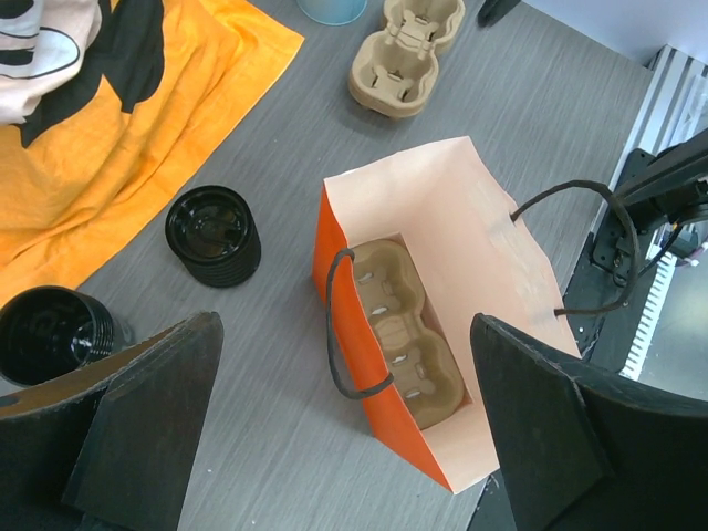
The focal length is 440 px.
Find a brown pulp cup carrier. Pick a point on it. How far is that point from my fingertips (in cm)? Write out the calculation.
Where the fingertips would meet: at (345, 321), depth ≈ 14.9 cm
Brown pulp cup carrier: at (394, 71), depth ≈ 59.8 cm
Forward = object depth - fingertip depth = 59.8 - 14.9 = 44.9 cm
Right of the fingertips ≈ 5.8 cm
Down from the fingertips ≈ -29.0 cm
Straight-line distance = sqrt(forward^2 + right^2 + down^2) = sqrt(44.9^2 + 5.8^2 + (-29.0)^2) = 53.8 cm
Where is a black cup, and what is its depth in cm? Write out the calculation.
Location: (210, 226)
Edge pixels: (191, 190), (237, 283)
Size in the image = sqrt((237 - 191)^2 + (283 - 190)^2) = 104 px
Real size ≈ 11.3 cm
Depth = focal length * real size / size in the image = 440 * 11.3 / 104 = 47.8 cm
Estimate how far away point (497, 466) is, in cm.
25.5
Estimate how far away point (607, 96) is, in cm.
66.1
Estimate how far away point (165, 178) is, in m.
0.546
